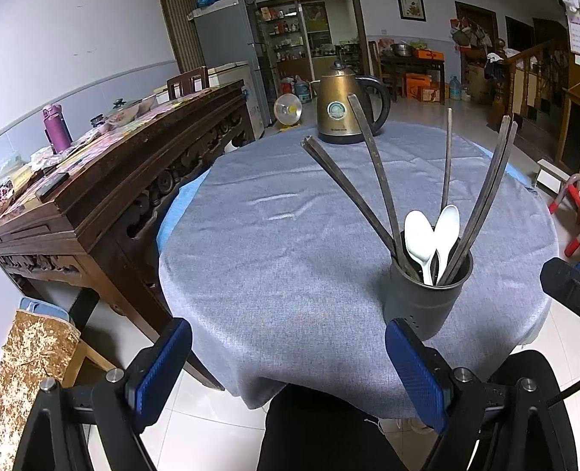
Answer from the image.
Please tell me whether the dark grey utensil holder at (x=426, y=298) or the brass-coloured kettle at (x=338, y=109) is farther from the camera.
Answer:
the brass-coloured kettle
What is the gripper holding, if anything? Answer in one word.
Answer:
Nothing
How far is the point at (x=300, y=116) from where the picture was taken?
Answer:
103.3 inches
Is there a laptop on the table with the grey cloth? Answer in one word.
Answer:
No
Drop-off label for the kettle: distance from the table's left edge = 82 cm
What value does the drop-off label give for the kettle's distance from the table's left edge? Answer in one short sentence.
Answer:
The label gives 82 cm.
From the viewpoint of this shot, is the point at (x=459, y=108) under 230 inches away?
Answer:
yes
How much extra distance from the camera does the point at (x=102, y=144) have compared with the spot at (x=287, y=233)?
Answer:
3.1 inches
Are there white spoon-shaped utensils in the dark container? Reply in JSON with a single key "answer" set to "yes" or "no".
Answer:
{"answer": "yes"}
